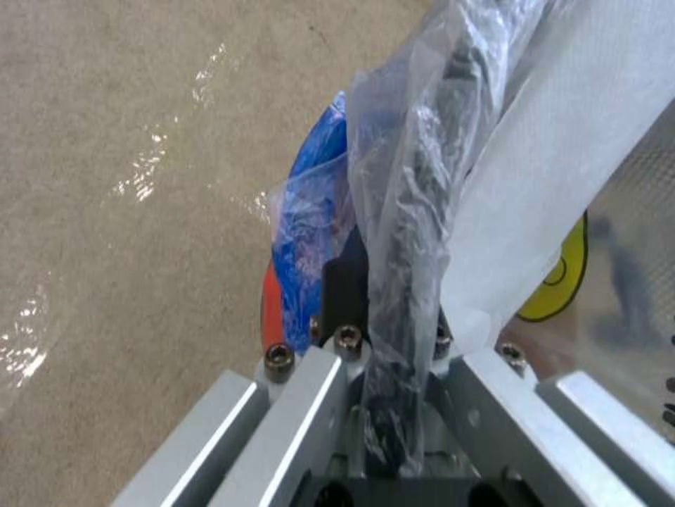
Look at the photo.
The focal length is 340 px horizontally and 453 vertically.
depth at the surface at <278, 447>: 6 cm
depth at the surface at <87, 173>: 41 cm
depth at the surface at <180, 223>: 43 cm
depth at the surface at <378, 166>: 10 cm
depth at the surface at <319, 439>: 8 cm
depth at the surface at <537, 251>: 15 cm
